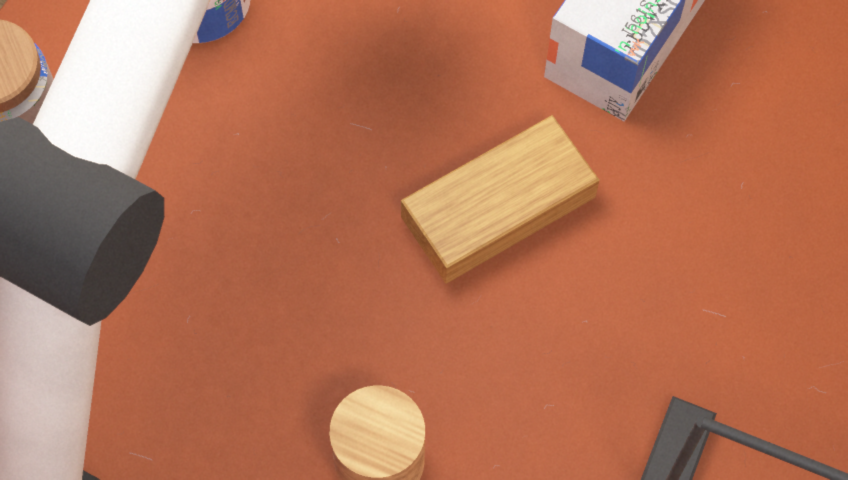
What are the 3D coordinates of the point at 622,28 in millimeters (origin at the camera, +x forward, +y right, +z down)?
(1136, 130, -139)

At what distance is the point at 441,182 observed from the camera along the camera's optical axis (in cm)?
114.9

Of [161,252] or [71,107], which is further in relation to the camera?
[161,252]

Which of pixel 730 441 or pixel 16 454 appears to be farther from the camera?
pixel 730 441

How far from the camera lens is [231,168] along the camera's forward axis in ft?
3.89

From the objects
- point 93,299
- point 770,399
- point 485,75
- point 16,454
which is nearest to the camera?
point 93,299

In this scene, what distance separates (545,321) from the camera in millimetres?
1144

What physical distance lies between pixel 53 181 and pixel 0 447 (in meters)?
0.19

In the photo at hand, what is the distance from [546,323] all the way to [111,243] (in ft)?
1.39

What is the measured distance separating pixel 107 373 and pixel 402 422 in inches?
8.25

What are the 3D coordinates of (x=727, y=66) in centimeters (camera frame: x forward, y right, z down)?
(122.0, 21.4, -12.2)

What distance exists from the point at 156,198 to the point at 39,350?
0.10 m

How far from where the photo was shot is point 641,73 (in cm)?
115.7

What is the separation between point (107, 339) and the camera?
3.732ft

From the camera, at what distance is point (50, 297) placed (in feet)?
2.61

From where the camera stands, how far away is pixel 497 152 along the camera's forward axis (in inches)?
45.59

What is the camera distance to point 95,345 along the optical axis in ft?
2.86
